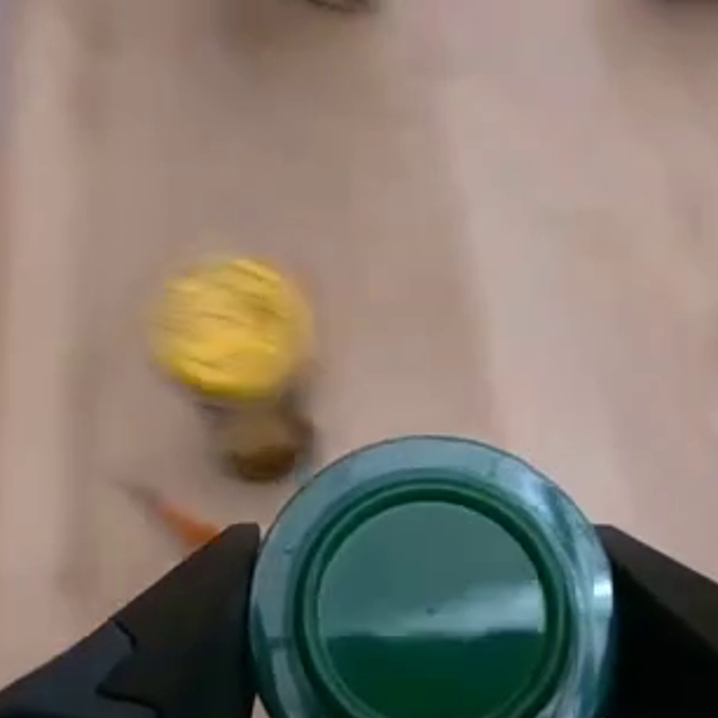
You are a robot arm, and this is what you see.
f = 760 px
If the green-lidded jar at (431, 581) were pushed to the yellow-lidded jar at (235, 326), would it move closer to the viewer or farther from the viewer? farther
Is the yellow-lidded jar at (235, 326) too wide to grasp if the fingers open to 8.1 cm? Nope.
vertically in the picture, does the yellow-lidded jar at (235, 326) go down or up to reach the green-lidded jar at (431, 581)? down
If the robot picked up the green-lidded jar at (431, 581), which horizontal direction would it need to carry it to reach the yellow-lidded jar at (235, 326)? left
